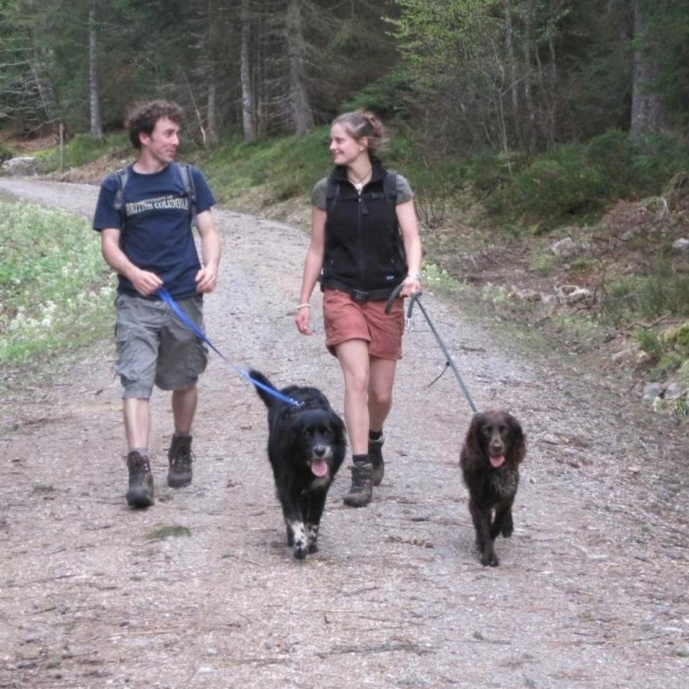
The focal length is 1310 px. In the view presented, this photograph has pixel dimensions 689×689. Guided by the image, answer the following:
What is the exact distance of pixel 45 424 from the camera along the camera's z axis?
10.7 metres

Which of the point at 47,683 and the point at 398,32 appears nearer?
the point at 47,683

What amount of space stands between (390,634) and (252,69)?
3901cm

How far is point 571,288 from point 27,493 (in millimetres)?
11046

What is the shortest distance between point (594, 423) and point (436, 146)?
17816 millimetres

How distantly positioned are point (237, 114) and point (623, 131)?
2282cm

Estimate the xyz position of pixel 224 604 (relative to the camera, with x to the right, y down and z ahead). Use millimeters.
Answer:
(-533, 1156, 5843)

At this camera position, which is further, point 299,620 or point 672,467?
point 672,467

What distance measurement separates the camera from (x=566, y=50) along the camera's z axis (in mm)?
32727

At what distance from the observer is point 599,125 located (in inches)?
1140

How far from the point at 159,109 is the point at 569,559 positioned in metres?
3.32

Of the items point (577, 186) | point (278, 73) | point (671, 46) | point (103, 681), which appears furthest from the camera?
point (278, 73)

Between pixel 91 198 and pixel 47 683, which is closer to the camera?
pixel 47 683

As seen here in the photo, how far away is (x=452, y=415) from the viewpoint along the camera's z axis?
1065 cm

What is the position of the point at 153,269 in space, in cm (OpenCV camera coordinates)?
(-109, -43, 752)

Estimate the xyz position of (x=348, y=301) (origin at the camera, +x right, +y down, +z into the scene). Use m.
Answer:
(0.02, -0.24, 7.33)

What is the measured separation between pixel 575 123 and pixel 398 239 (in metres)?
22.4

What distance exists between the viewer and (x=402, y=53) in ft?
105

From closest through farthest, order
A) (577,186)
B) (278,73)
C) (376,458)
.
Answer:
(376,458)
(577,186)
(278,73)

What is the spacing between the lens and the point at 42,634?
218 inches

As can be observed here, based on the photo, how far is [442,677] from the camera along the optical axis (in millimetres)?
5058

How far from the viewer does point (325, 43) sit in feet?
128

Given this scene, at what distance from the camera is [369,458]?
7.59 m
